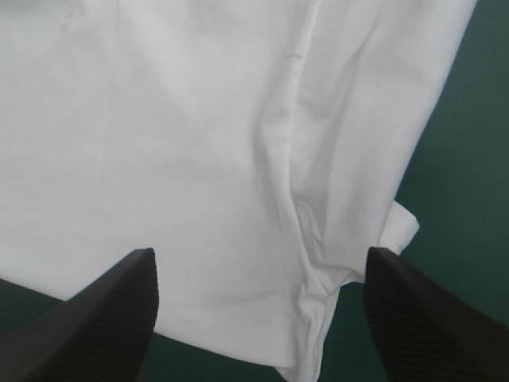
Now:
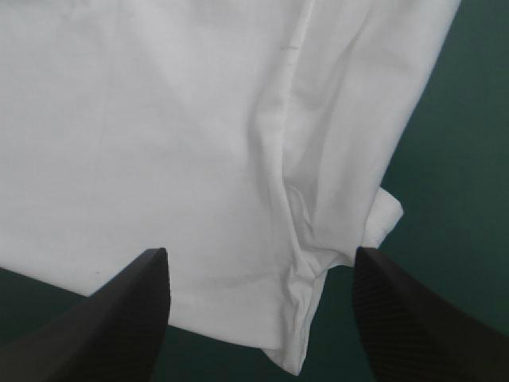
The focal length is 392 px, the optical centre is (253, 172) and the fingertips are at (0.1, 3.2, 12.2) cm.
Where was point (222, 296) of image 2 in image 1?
[231, 313]
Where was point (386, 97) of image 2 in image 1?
[397, 108]
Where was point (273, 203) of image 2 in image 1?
[281, 218]
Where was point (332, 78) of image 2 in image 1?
[339, 88]
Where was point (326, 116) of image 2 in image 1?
[334, 128]
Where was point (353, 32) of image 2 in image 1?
[360, 39]
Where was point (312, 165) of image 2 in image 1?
[321, 179]
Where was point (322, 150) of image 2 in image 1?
[331, 164]
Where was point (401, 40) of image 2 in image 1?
[412, 48]
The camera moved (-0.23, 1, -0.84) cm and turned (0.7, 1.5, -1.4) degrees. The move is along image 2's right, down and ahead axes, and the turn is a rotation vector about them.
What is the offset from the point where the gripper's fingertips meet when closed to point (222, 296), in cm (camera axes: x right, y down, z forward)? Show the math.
In image 1: (231, 313)
Lens distortion: small
Corrected for the turn = (231, 313) rotated by (-0.7, -1.5, 1.4) degrees = (217, 318)
Shift in y = 318 - 296 = 22 px
Pixels from centre = 318 - 172 = 146 px
Depth = (focal length · move down - pixels from centre · move ahead) / shift = (392 · 1 - 146 · (-0.84)) / 22 = (392 - (-122.64)) / 22 = 514.64 / 22 = 23.4 cm
Right of the camera = (x - centre x) · depth / focal length = (222 - 253) · 23.4 / 392 = -1.9 cm
Down from the camera = (y - centre y) · depth / focal length = (296 - 172) · 23.4 / 392 = 7.4 cm
Offset = (right, down, depth) - fingertips = (-1.9, 7.4, 23.4) - (0.1, 3.2, 12.2) = (-2.0, 4.2, 11.2) cm
Between the fingers? no
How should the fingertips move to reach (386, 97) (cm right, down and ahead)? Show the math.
In image 1: (397, 108)
Lens distortion: small
Corrected for the turn = (397, 108) rotated by (-0.7, -1.5, 1.4) degrees = (387, 117)
Shift in y = 117 - 97 = 20 px
Pixels from centre = 117 - 172 = -55 px
Depth = (focal length · move down - pixels from centre · move ahead) / shift = (392 · 1 - (-55) · (-0.84)) / 20 = (392 - 46.2) / 20 = 345.8 / 20 = 17.3 cm
Right of the camera = (x - centre x) · depth / focal length = (386 - 253) · 17.3 / 392 = 5.9 cm
Down from the camera = (y - centre y) · depth / focal length = (97 - 172) · 17.3 / 392 = -3.3 cm
Offset = (right, down, depth) - fingertips = (5.9, -3.3, 17.3) - (0.1, 3.2, 12.2) = (5.8, -6.5, 5.1) cm
Between the fingers? no
